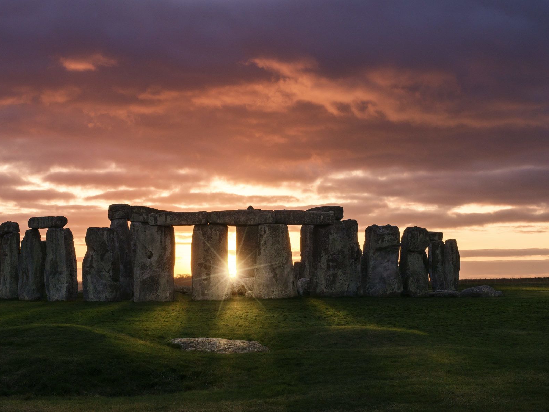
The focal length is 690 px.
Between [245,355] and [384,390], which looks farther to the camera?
[245,355]

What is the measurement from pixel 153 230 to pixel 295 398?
67.2ft

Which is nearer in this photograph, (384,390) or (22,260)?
(384,390)

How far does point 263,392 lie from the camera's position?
17.0m

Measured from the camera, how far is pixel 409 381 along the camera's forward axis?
17056mm

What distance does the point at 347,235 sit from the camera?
3639 cm

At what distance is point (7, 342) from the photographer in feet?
66.2

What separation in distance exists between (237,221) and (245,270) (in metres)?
3.52

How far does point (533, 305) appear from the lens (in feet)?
102

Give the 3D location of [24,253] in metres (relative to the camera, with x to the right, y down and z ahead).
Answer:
(-13.86, 2.63, 37.75)

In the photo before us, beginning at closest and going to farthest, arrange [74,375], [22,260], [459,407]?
[459,407] < [74,375] < [22,260]

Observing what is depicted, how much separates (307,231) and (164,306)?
35.3 feet

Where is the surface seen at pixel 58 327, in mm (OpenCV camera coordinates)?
(-7050, 3985, 22342)

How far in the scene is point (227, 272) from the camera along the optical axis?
34.9 m

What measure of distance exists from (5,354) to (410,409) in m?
11.2

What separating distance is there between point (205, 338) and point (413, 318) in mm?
9802

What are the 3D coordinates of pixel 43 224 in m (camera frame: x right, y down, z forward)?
(-12.48, 0.98, 36.92)

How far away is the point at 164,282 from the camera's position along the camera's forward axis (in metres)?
34.9

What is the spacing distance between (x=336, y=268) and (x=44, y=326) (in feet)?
57.3

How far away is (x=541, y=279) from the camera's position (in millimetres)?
60321

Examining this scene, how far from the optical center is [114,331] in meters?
24.6

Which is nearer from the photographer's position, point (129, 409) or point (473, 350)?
point (129, 409)

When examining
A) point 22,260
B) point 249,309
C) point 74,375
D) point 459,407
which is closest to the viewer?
point 459,407
